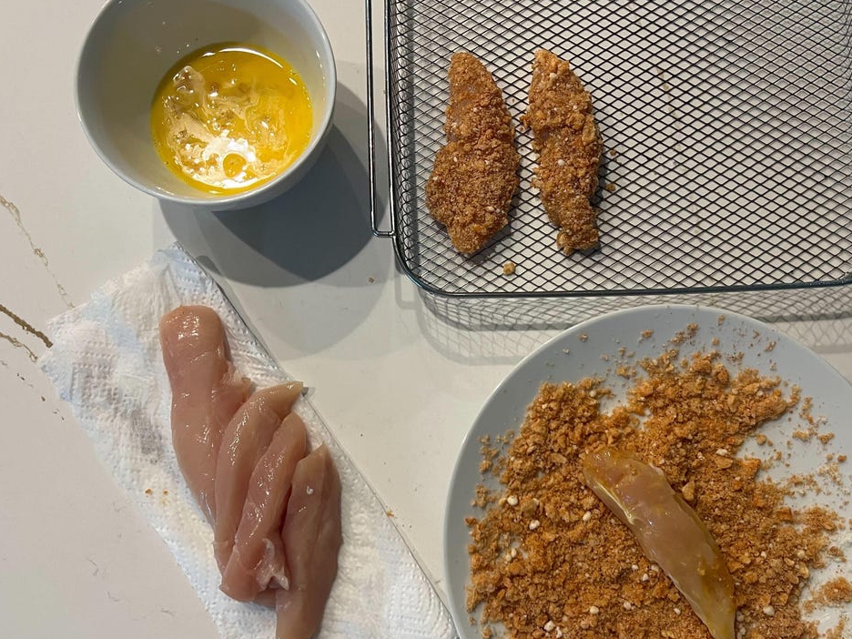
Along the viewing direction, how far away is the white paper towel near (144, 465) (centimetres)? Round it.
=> Around 53 centimetres.
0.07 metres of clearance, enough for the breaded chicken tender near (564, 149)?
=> Yes.
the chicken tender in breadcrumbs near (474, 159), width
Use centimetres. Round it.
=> Around 5 centimetres.
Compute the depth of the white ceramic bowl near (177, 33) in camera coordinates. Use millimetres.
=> Around 497 millimetres.
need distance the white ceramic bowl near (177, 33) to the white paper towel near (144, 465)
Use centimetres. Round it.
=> Around 25 centimetres.
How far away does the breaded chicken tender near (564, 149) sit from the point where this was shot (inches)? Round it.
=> Around 20 inches.
